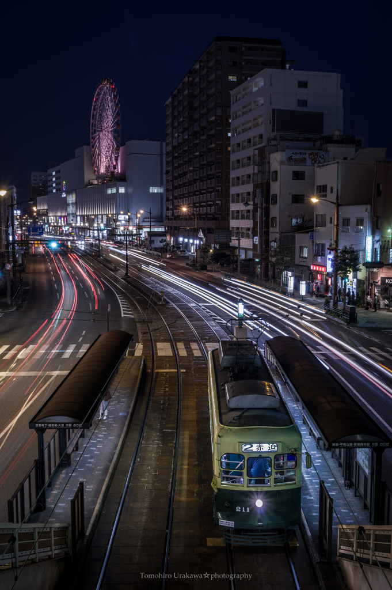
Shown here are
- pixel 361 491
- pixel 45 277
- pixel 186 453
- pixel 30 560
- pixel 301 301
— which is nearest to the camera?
pixel 30 560

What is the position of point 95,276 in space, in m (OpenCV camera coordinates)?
(-13.92, -2.59, 69.38)

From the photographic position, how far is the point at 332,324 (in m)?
37.3

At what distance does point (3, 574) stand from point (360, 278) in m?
41.5

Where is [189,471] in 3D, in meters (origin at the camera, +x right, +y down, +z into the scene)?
(-0.20, 5.17, 14.74)

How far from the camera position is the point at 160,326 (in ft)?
122

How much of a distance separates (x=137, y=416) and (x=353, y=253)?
98.7ft

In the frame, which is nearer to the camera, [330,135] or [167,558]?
[167,558]

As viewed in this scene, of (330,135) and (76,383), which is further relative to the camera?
(330,135)

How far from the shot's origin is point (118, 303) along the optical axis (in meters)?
47.1

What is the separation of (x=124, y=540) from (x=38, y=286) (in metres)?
51.1

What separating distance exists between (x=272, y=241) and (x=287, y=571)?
2122 inches

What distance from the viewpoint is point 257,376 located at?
13852 millimetres

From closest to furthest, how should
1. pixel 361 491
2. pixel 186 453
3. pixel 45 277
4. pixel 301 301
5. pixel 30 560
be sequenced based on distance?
pixel 30 560 → pixel 361 491 → pixel 186 453 → pixel 301 301 → pixel 45 277

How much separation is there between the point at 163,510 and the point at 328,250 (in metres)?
40.3

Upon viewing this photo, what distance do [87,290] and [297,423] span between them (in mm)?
41027

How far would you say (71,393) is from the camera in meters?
13.9

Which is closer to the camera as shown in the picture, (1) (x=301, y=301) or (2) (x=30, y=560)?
(2) (x=30, y=560)

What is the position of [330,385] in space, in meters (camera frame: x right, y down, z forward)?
(3.80, 2.54, 14.15)

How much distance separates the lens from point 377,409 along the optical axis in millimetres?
19328

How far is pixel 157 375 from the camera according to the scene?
81.3 ft

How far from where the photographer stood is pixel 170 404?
67.4 ft

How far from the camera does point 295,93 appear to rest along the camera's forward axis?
71625 mm
